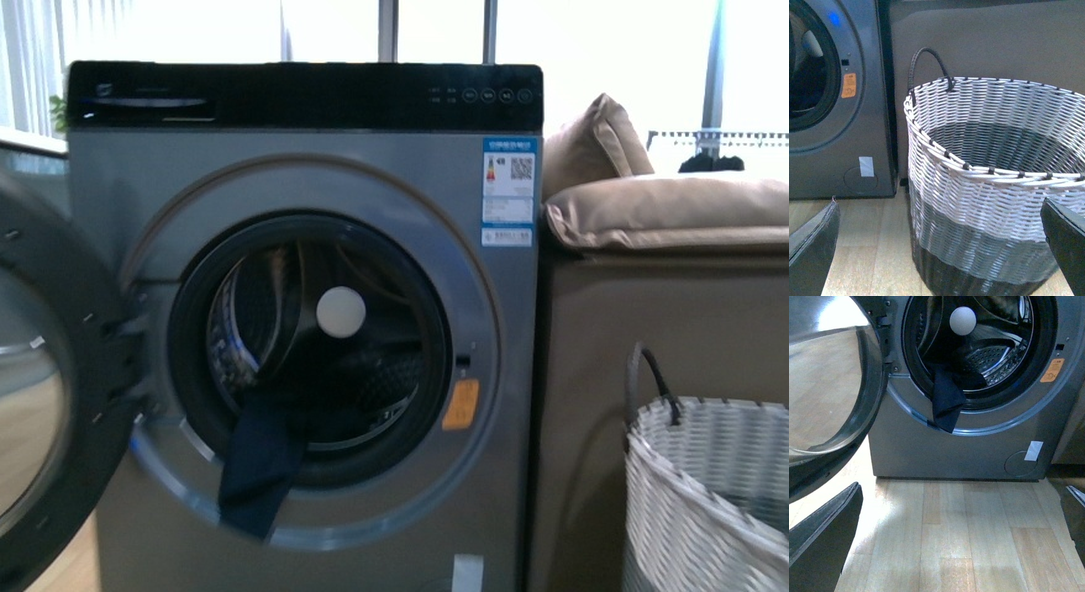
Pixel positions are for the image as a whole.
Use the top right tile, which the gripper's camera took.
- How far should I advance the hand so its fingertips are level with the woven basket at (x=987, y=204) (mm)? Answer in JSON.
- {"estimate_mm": 168}
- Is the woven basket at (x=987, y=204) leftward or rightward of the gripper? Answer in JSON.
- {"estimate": "right"}
